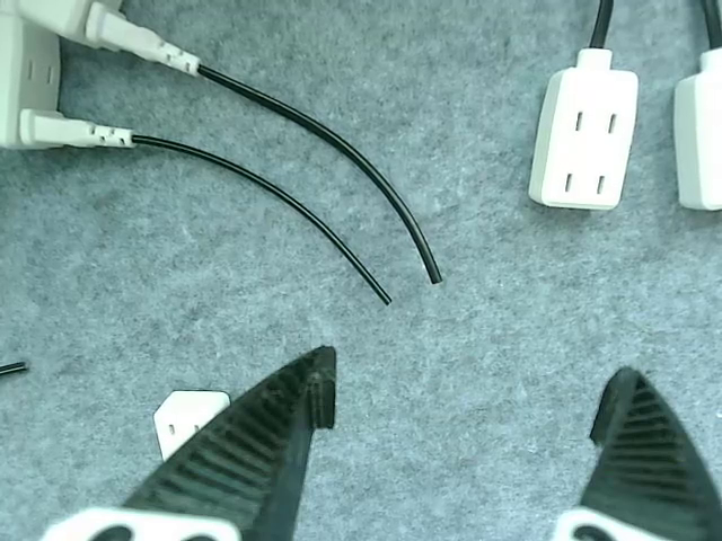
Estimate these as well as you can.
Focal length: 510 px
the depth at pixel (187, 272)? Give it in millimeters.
231 mm from the camera.

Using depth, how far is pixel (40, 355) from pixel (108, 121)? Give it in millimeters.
Best guess: 121 mm.

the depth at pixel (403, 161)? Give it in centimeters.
Close to 21.1 cm.

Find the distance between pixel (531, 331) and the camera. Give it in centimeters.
Its depth is about 22.7 cm.

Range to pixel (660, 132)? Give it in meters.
It's about 0.201 m away.

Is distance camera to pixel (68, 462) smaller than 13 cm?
No.

